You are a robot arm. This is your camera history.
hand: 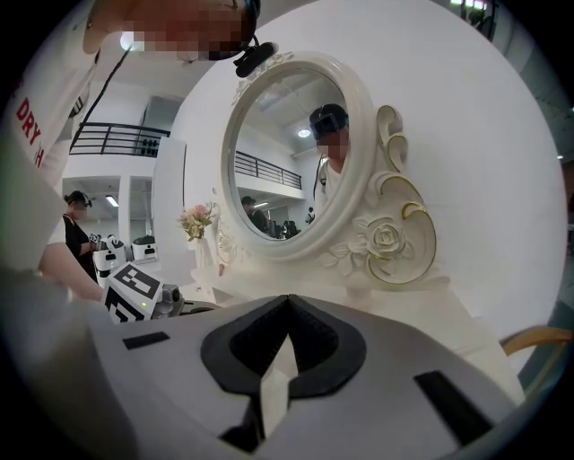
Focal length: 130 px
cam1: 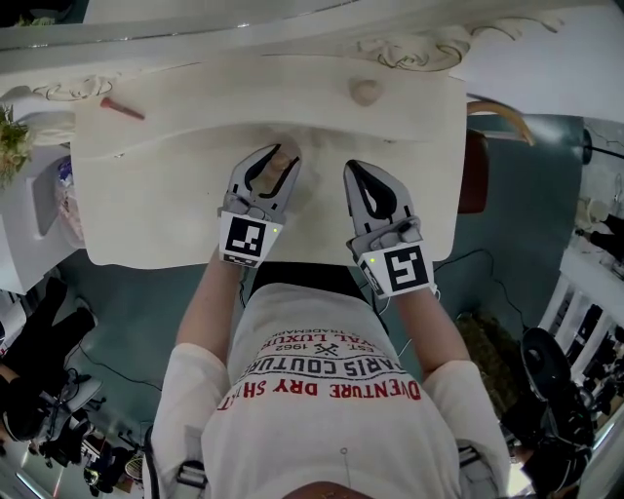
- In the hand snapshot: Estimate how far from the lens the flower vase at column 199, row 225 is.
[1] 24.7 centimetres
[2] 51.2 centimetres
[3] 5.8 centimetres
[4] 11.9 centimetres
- [2] 51.2 centimetres
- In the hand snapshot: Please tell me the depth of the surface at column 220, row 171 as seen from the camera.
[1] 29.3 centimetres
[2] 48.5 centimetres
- [2] 48.5 centimetres
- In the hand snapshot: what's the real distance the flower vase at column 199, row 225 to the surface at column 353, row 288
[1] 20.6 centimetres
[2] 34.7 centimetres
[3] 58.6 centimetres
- [3] 58.6 centimetres
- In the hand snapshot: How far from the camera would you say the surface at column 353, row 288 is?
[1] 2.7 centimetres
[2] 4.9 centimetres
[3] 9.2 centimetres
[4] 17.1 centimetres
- [4] 17.1 centimetres
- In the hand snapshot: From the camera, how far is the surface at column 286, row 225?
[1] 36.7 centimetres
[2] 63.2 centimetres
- [1] 36.7 centimetres
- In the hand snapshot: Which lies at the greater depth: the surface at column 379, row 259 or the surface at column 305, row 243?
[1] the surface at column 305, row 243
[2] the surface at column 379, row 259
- [1] the surface at column 305, row 243
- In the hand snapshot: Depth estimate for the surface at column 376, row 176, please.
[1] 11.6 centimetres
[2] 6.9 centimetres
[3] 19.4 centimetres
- [3] 19.4 centimetres
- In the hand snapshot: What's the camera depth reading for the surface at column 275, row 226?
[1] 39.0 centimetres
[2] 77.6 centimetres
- [1] 39.0 centimetres
